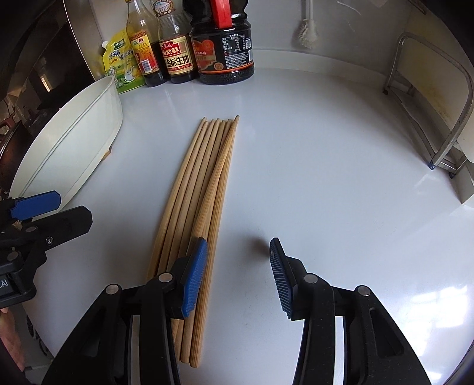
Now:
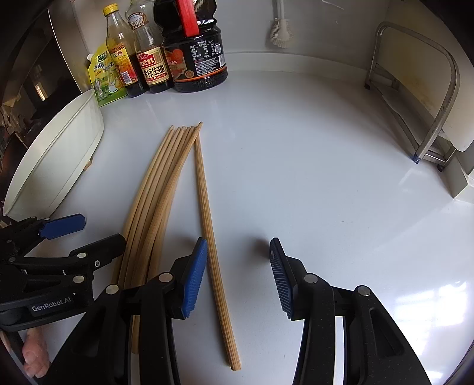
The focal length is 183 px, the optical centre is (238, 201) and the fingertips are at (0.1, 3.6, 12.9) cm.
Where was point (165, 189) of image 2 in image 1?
[209, 184]
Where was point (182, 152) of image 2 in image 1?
[222, 146]
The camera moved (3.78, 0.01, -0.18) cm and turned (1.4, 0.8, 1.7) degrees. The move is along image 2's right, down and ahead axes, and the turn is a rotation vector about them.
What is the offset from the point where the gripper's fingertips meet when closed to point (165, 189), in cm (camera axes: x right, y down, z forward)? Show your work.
Same point in image 1: (209, 184)
Lens distortion: too large to triangulate
Estimated depth ≈ 15.5 cm
Right of the camera ≈ -6.5 cm
Down from the camera ≈ -1.0 cm
Offset = (right, down, depth) - fingertips = (-6.5, -1.0, 15.5) - (0.1, 3.6, 12.9) = (-6.6, -4.6, 2.6) cm
Between the fingers? no
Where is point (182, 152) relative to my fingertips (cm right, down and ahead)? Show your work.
Same point in image 1: (222, 146)
Lens distortion: too large to triangulate
Estimated depth ≈ 17.9 cm
Right of the camera ≈ -5.8 cm
Down from the camera ≈ -5.1 cm
Offset = (right, down, depth) - fingertips = (-5.8, -5.1, 17.9) - (0.1, 3.6, 12.9) = (-5.9, -8.7, 5.0) cm
Between the fingers? no
